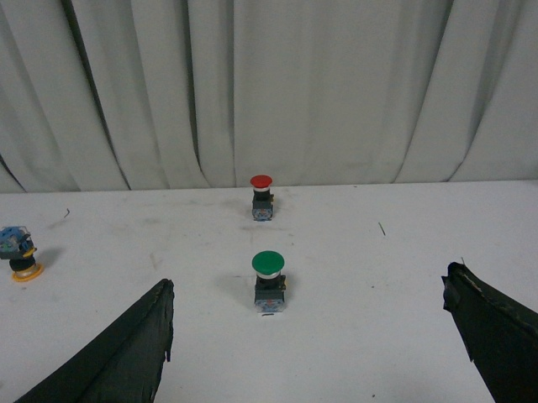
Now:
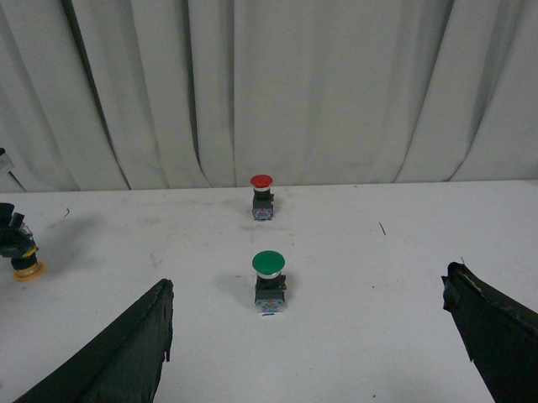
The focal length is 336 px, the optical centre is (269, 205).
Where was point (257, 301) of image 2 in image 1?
[257, 301]
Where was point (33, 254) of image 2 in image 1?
[31, 255]
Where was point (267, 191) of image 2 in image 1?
[267, 191]
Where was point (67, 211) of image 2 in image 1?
[67, 211]
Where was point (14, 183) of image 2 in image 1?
[14, 184]
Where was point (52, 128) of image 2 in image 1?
[52, 128]
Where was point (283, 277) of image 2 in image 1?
[283, 277]
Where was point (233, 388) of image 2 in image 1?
[232, 388]
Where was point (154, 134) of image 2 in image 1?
[154, 135]
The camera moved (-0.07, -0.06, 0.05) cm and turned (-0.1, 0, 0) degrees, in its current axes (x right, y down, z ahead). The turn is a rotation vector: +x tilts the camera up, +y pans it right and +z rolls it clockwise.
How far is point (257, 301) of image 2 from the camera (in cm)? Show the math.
Match in image 1: (257, 301)
Lens distortion: small
Corrected for the turn = (257, 301) rotated by (0.1, 0, 0) degrees = (257, 300)
Parallax in y = 300 - 301 = -1 px, too small to triangulate
Depth ≈ 39.5 cm
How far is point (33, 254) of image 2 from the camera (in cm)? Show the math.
Match in image 1: (31, 255)
Lens distortion: small
Corrected for the turn = (31, 255) rotated by (0.1, 0, 0) degrees = (31, 254)
Parallax in x = 31 - 33 = -2 px, too small to triangulate
Depth ≈ 48.2 cm
